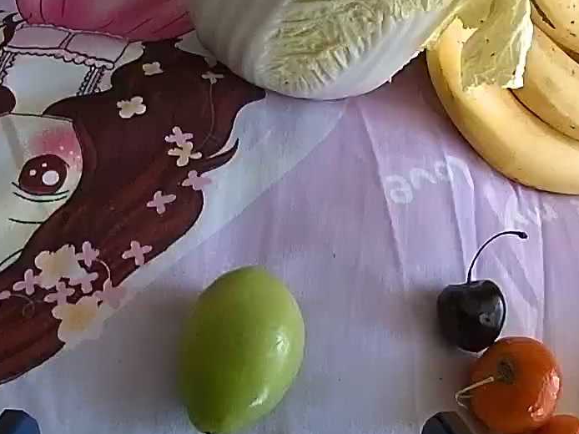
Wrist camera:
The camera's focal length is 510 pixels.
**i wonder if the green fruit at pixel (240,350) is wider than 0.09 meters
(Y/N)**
N

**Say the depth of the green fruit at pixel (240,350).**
I'd estimate 14.7 centimeters.

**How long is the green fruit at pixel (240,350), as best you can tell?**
My estimate is 5.2 centimeters.

